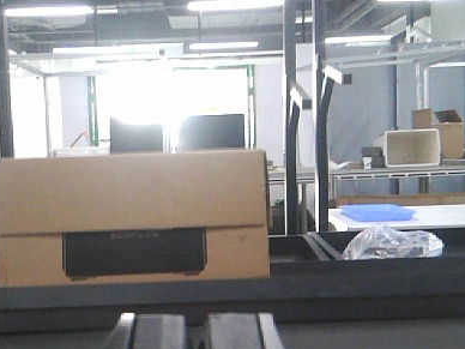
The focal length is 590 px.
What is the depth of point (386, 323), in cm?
96.6
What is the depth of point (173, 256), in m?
1.002
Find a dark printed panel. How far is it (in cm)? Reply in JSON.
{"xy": [136, 253], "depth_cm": 100.2}
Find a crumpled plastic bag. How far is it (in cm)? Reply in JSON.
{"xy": [392, 244], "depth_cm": 171.2}
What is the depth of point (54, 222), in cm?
99.9
